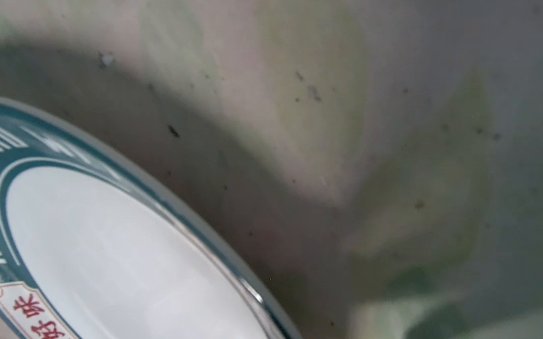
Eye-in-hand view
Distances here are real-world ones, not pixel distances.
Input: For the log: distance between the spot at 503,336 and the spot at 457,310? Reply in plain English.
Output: Going straight from the spot at 503,336 to the spot at 457,310 covers 12 mm.
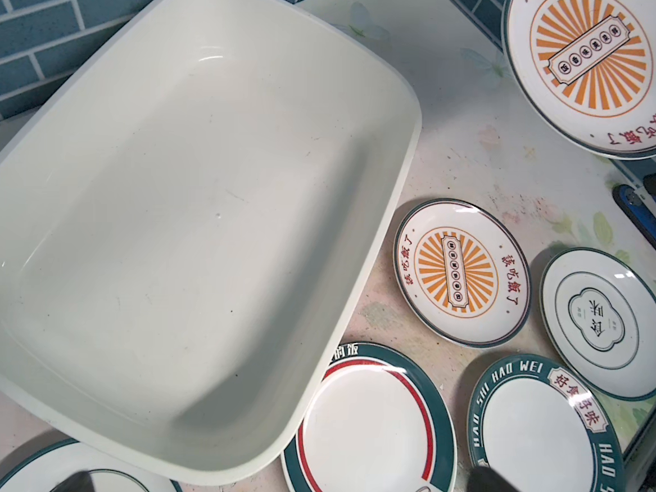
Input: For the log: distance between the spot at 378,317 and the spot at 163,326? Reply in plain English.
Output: Going straight from the spot at 378,317 to the spot at 163,326 covers 236 mm.
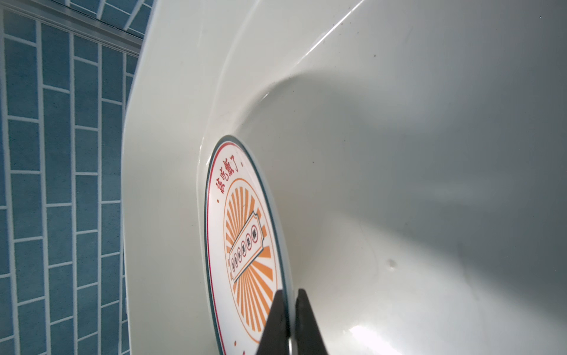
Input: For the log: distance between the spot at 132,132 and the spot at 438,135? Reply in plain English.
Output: Going straight from the spot at 132,132 to the spot at 438,135 covers 233 mm.
